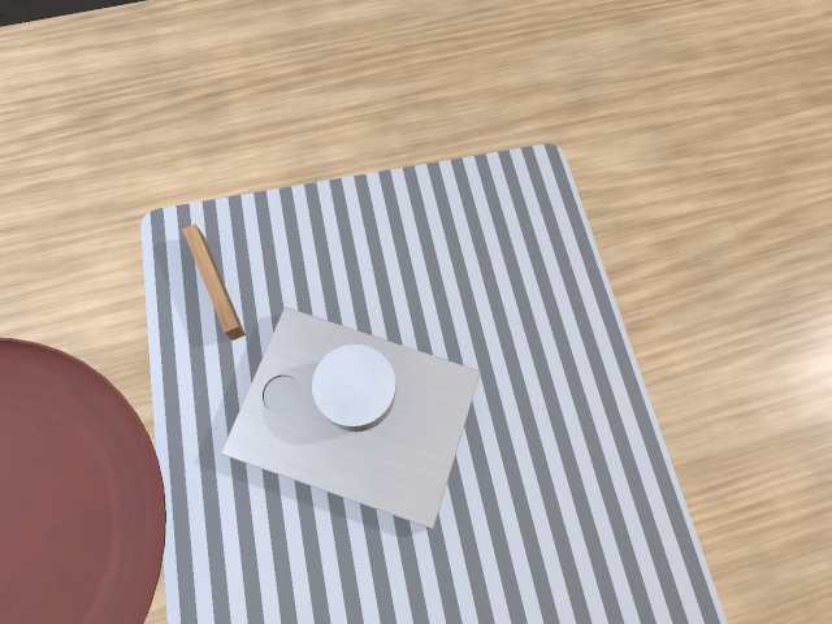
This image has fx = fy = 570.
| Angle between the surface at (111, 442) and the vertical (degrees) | 69 |
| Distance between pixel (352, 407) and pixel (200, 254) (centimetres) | 14.6 |
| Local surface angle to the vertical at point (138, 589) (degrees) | 60 |
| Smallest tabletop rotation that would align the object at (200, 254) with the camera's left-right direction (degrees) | 64 |
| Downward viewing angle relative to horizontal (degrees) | 71 |
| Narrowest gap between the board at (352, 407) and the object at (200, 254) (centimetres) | 2.1 |
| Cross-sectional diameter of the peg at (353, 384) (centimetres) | 4.7 |
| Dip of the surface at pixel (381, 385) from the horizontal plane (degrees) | 0 |
